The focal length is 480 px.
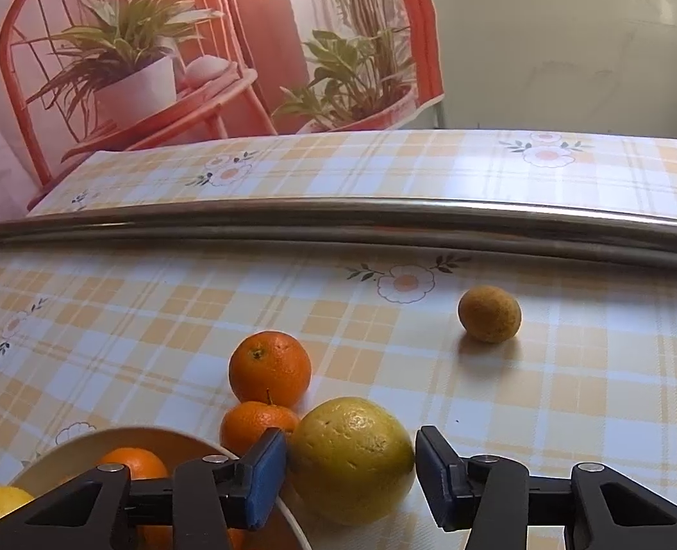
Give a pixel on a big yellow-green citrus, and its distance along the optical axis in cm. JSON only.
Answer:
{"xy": [351, 459], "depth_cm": 13.0}

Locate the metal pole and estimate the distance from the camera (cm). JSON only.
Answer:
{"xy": [436, 224], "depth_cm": 25.9}

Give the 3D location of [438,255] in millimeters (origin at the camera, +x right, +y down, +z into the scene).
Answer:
(57, -12, 271)

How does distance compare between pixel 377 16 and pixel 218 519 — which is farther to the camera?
pixel 377 16

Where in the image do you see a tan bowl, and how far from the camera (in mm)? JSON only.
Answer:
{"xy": [52, 458], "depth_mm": 192}

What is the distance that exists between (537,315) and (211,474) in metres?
0.183

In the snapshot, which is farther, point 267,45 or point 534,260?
point 267,45

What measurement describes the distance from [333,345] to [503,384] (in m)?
0.087

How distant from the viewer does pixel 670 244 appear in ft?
0.667

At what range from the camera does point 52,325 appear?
0.321m

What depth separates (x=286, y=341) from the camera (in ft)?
0.695

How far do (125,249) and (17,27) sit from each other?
498mm

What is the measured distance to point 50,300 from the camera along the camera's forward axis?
34.7 cm

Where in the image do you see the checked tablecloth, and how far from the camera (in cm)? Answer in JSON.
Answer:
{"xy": [629, 422], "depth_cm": 16.6}

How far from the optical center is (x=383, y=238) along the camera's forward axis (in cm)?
27.5

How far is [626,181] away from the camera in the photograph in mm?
284

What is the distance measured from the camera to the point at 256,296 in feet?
0.931

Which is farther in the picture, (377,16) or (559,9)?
(559,9)

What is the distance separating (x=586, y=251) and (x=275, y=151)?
0.973 ft

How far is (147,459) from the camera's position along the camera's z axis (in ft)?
0.580

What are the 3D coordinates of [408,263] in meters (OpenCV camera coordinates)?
(0.040, -0.007, 0.272)
